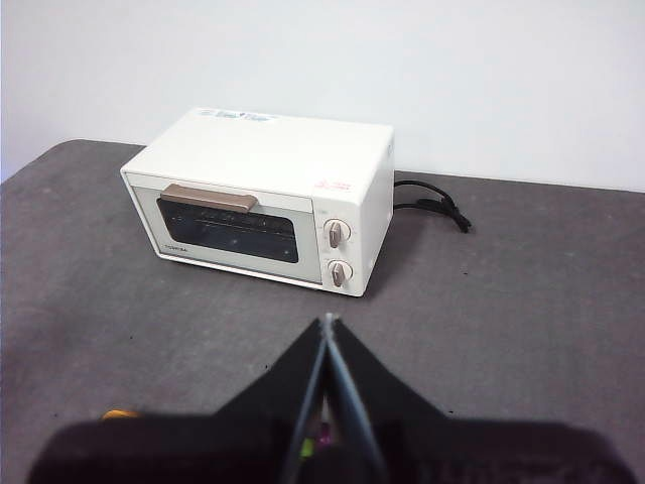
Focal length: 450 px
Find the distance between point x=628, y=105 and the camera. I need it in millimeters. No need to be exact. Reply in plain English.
Somewhere near 788 mm.
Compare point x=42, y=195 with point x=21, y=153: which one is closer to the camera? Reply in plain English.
Point x=42, y=195 is nearer.
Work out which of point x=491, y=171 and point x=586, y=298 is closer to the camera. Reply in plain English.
Point x=586, y=298, it seems.
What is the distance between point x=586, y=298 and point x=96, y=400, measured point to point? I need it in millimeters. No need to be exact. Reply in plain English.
~707 mm
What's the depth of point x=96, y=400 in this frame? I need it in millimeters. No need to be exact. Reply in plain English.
599 mm, roughly.
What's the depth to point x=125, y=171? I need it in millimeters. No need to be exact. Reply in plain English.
Roughly 651 mm from the viewpoint.
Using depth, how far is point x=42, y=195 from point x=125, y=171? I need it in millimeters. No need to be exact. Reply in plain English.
Best guess: 443 mm.
